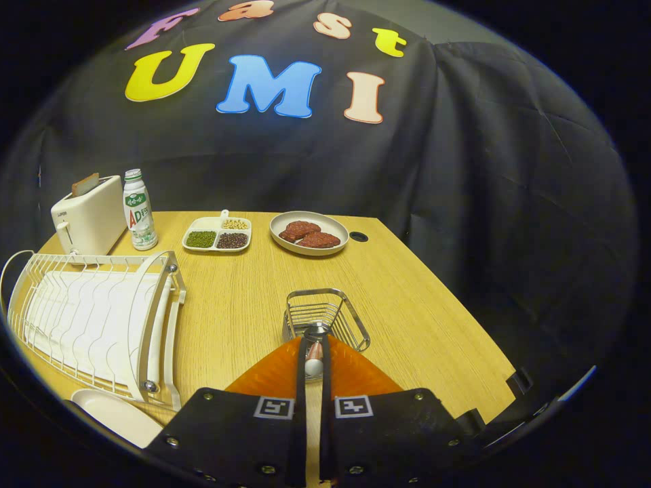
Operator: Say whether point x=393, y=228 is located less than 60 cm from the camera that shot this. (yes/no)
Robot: no
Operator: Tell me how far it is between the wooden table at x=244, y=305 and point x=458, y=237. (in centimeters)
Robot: approximately 85 cm
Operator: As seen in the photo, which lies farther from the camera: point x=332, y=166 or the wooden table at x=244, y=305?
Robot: point x=332, y=166
